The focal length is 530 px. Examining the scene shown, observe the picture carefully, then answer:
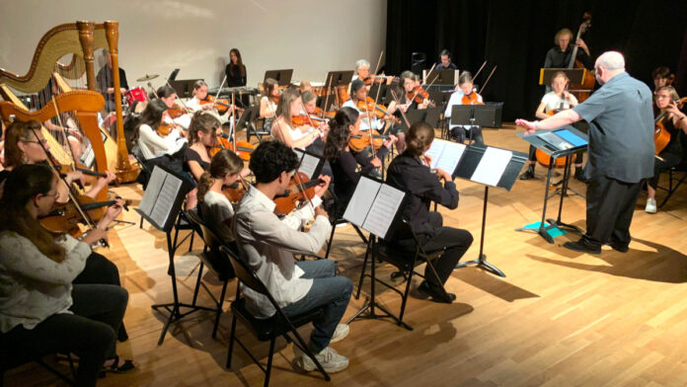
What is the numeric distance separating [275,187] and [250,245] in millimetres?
299

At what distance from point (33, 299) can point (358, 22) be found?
10.8 m

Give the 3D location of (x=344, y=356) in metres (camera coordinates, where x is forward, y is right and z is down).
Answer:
(2.93, 0.01, 0.90)

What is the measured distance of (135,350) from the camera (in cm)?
304

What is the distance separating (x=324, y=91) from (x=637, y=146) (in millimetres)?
6243

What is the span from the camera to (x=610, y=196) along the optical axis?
13.5ft

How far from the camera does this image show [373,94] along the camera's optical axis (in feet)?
25.3

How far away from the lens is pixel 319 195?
2.81 meters

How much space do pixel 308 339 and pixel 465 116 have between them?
13.0 ft

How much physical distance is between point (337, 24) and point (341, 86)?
3485 mm

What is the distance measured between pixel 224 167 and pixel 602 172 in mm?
2845

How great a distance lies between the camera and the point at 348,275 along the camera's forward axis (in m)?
3.99

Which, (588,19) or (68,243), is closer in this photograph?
(68,243)

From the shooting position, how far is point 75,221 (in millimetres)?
2926

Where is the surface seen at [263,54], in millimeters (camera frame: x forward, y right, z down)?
(10836, -1648, -2841)

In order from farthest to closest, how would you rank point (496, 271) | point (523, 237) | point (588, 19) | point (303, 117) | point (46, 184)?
point (588, 19), point (303, 117), point (523, 237), point (496, 271), point (46, 184)

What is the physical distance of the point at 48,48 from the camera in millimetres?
4379

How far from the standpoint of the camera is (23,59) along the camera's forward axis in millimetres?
8500

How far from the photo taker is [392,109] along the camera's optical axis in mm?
6762

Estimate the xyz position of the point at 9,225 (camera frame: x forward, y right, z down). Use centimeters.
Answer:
(215, -136, 13)

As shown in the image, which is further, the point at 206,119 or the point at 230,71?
the point at 230,71

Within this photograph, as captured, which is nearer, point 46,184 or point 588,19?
point 46,184

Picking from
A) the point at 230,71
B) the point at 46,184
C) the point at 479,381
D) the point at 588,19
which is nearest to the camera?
the point at 46,184
